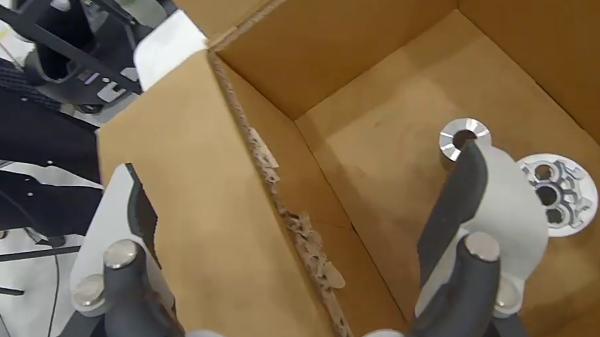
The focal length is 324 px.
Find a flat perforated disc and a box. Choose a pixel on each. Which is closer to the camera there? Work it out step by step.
Flat perforated disc: at (560, 193), depth ~ 21.4 cm
Box: at (373, 154), depth ~ 33.4 cm
Depths: 21.4 < 33.4
Closer to the camera: flat perforated disc
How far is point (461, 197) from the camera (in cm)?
8.8
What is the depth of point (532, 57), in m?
0.274
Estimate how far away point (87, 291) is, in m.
0.081
